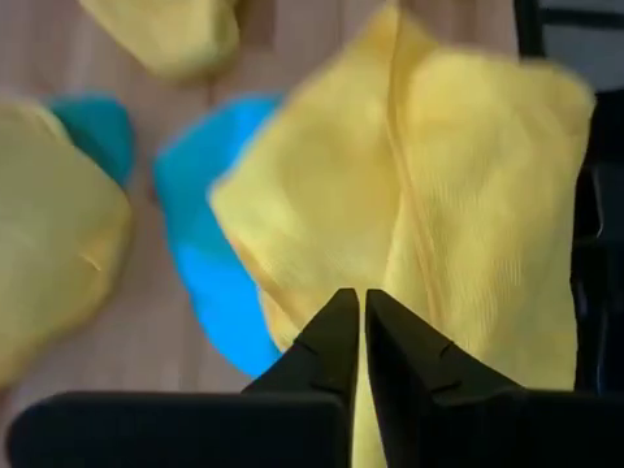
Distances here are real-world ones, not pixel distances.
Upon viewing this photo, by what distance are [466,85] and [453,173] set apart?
4.2 centimetres

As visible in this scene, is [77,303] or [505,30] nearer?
[77,303]

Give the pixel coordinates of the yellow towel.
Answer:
(388,281)

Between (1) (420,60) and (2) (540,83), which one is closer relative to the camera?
(2) (540,83)

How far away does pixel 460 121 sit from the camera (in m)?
0.178

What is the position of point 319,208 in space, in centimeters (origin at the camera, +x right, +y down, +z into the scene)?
(0.3, -1.1, 18.9)

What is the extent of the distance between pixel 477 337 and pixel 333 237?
7.2cm

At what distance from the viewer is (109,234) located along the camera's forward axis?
238 mm

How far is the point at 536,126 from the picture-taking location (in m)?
0.174

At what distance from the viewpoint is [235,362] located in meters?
0.233

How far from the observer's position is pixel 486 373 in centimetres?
6.2

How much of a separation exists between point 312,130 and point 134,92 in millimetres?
139

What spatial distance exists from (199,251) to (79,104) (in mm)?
121

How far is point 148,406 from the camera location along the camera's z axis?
3.4cm

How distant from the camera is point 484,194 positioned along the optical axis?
0.562 feet

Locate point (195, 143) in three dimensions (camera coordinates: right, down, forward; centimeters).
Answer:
(-7.1, -5.5, 26.1)

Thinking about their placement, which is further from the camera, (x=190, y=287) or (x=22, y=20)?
(x=22, y=20)

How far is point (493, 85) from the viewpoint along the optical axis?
0.588 feet
